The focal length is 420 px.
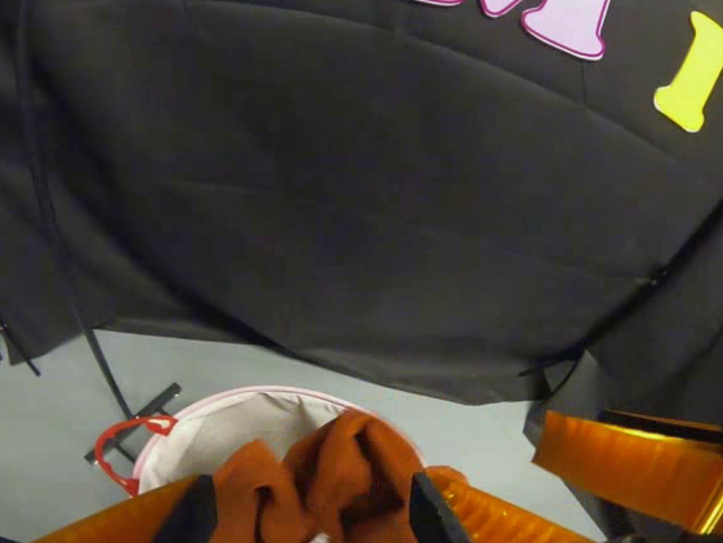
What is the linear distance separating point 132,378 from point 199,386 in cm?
20.0

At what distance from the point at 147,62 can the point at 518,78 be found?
1.809 feet

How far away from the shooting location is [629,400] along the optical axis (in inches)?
25.80

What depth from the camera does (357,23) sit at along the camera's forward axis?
468 mm

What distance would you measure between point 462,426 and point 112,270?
1.042 meters

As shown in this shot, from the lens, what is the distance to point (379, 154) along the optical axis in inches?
24.29

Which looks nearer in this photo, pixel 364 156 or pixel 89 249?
pixel 364 156

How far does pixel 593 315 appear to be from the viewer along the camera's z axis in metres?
0.825

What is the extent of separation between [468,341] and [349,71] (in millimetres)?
678

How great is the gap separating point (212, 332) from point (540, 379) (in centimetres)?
89.4

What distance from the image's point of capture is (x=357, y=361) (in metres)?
1.004

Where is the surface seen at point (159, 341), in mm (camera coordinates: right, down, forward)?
(-601, 234, 1107)

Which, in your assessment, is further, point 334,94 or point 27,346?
point 27,346

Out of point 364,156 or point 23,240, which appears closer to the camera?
point 364,156

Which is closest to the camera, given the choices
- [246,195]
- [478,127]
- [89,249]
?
[478,127]

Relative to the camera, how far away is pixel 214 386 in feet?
3.491

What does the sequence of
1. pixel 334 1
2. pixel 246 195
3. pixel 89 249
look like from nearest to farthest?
1. pixel 334 1
2. pixel 246 195
3. pixel 89 249

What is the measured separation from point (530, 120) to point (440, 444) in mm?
933

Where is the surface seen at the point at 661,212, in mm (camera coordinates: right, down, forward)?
(584, -136, 634)

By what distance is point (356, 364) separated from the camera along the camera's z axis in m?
1.014

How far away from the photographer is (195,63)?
1.619ft

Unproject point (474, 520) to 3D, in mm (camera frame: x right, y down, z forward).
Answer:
(40, 92, 110)

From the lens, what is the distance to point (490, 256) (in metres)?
0.745
